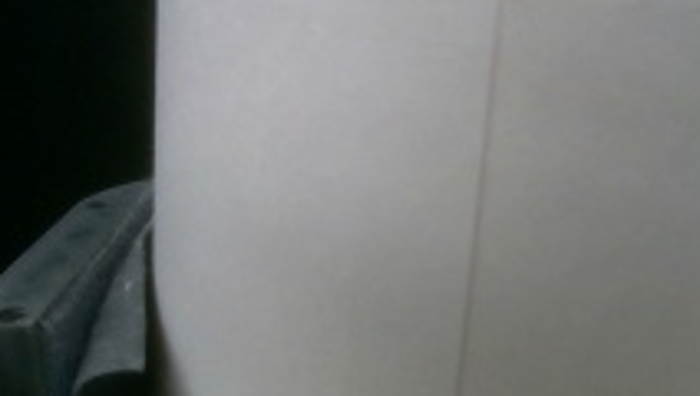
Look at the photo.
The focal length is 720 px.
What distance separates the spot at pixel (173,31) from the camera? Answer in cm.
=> Estimated at 6.3 centimeters.
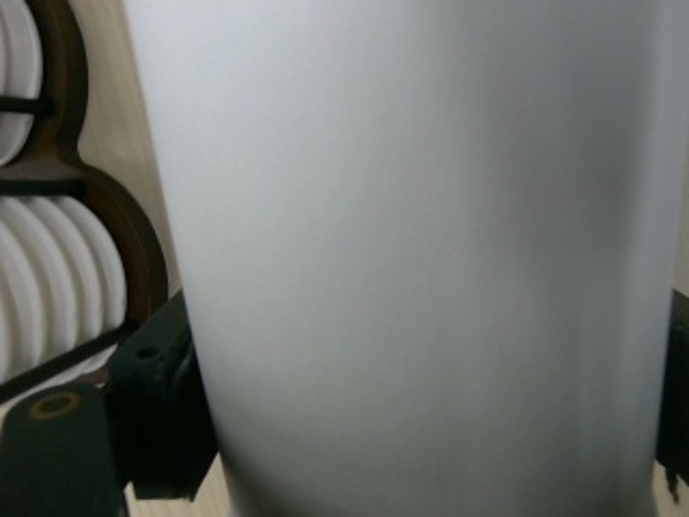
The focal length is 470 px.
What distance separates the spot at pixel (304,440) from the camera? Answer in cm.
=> Estimated at 5.5 centimeters.
